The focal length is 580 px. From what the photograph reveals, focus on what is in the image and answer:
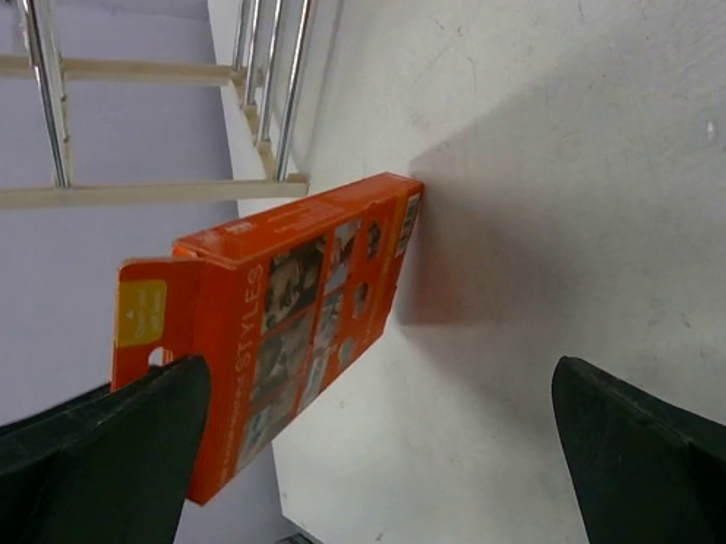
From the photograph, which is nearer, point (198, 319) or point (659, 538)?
point (659, 538)

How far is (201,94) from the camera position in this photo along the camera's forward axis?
0.83 meters

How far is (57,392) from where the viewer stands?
0.68 metres

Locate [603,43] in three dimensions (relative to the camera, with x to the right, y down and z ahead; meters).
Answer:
(0.083, -0.079, 0.196)

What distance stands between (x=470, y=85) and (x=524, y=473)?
0.18 meters

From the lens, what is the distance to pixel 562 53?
215mm

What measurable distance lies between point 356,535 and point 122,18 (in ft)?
2.42

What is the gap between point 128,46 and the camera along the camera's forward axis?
31.69 inches

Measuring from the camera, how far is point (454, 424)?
0.31 metres

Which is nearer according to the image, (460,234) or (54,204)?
(460,234)

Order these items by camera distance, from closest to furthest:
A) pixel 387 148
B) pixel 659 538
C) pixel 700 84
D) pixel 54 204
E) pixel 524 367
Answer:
pixel 659 538, pixel 700 84, pixel 524 367, pixel 387 148, pixel 54 204

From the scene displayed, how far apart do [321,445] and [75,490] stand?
466 mm

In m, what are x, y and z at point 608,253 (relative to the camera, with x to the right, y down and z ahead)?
(0.087, -0.006, 0.202)

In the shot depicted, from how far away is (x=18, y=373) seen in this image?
66.8cm

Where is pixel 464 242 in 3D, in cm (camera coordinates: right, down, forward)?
(5.1, -1.5, 28.6)

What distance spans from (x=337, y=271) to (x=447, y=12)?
0.14 metres

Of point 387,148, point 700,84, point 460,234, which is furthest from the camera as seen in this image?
point 387,148

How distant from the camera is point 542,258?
0.23 meters

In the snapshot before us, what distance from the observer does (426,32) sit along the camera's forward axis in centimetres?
30.1

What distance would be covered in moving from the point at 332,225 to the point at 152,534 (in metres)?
0.14

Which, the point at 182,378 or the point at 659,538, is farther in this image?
the point at 182,378

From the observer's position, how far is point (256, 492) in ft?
2.44

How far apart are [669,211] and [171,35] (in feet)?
2.67
